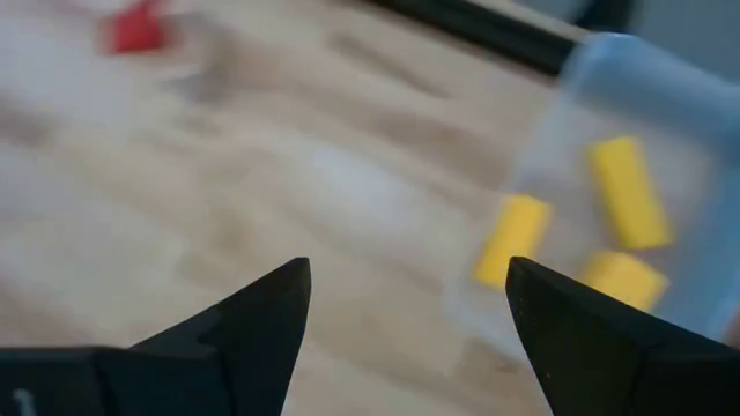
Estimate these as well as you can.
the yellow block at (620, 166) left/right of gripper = right
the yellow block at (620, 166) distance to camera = 25.0 cm
